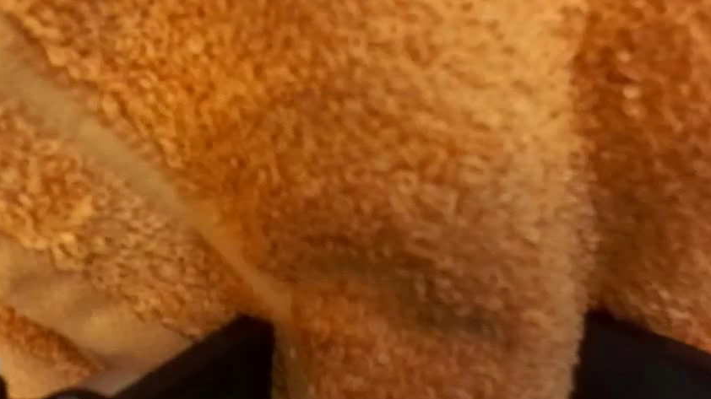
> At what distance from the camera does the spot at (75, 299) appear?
0.121 metres
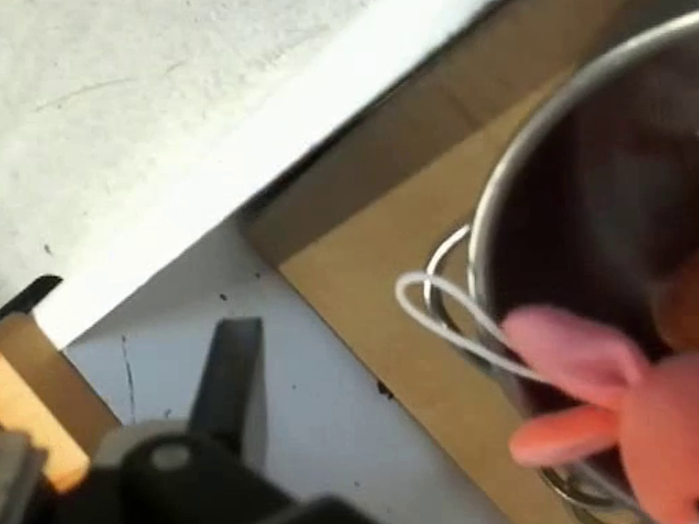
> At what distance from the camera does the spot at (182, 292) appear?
0.272 metres
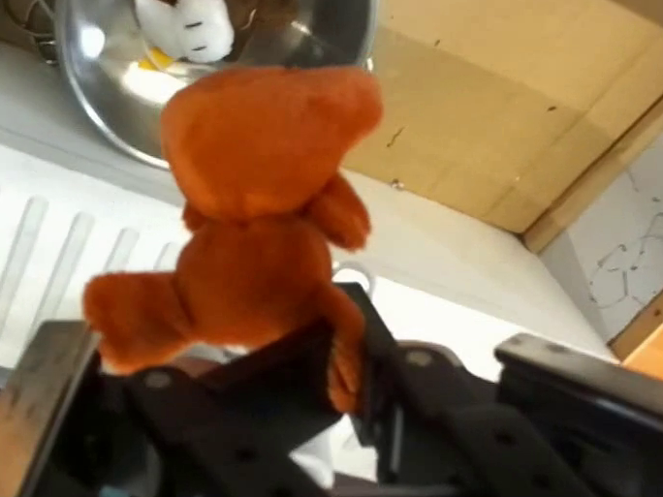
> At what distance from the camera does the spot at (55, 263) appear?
0.267 metres
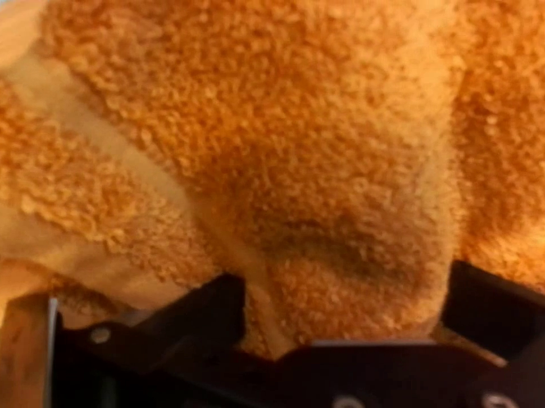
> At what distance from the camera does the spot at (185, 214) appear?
0.123 metres
